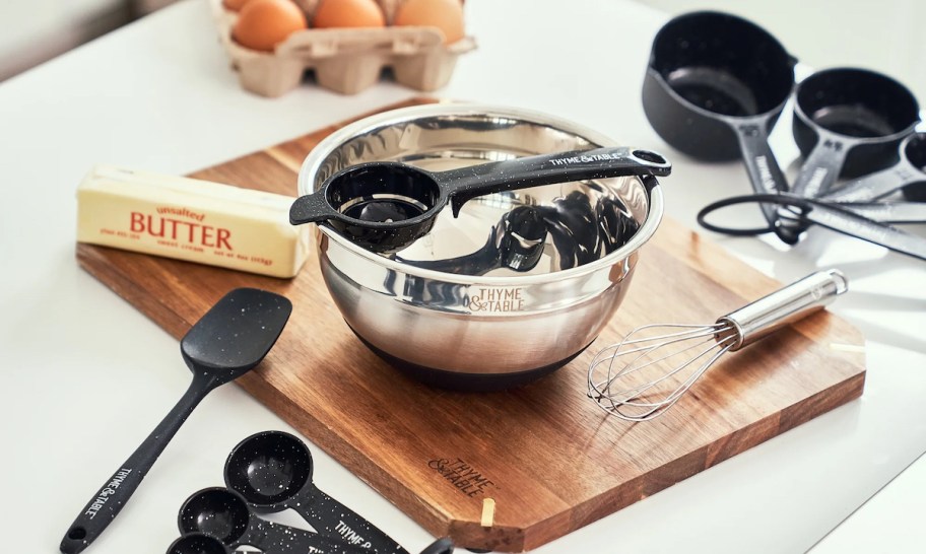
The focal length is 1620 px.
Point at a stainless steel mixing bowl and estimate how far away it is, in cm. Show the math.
Location: (484, 292)
Endpoints: (317, 234), (634, 262)
Size in the image = √((634 - 317)² + (262 - 234)²) = 318 px
Actual size ≈ 14.6 cm
Distance from the camera = focal length · actual size / size in the image = 1620 · 14.6 / 318 = 74.4 cm
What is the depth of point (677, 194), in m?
0.97
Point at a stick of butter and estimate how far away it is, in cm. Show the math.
Location: (189, 220)
Endpoints: (77, 198), (307, 245)
Size in the image = √((307 - 77)² + (245 - 198)²) = 235 px
Actual size ≈ 12.1 cm
Distance from the camera = focal length · actual size / size in the image = 1620 · 12.1 / 235 = 83.4 cm
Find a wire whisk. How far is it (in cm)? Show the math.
Location: (696, 348)
Endpoints: (590, 397), (844, 277)
Size in the image = √((844 - 590)² + (397 - 277)²) = 281 px
Actual size ≈ 14.0 cm
Distance from the camera = focal length · actual size / size in the image = 1620 · 14.0 / 281 = 80.7 cm
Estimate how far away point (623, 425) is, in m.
0.77
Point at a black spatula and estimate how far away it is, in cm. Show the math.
Location: (210, 369)
Endpoints: (66, 552), (269, 292)
Size in the image = √((269 - 66)² + (552 - 292)²) = 330 px
Actual size ≈ 15.7 cm
Distance from the camera = focal length · actual size / size in the image = 1620 · 15.7 / 330 = 77.1 cm
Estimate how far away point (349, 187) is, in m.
0.74
